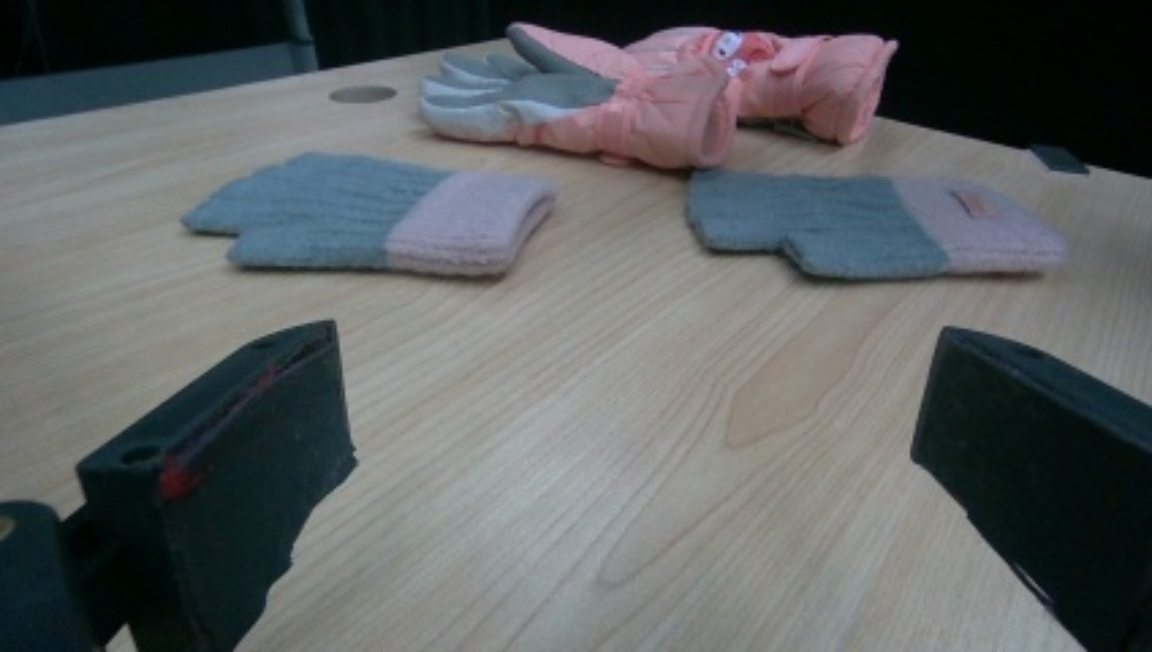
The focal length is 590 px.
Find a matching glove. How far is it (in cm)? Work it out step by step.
Position in the image: (862, 226)
Opposite edges: (690, 221), (1057, 234)
Apparent span = √((1057 - 690)² + (234 - 221)²) = 367 px
Physical span ≈ 16.1 cm
Distance = focal length · physical span / apparent span = 590 · 16.1 / 367 = 25.9 cm
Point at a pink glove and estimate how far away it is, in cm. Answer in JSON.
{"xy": [811, 77], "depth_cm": 36.6}
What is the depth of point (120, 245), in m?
0.256
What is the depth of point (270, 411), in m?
0.073
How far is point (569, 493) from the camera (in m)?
0.158
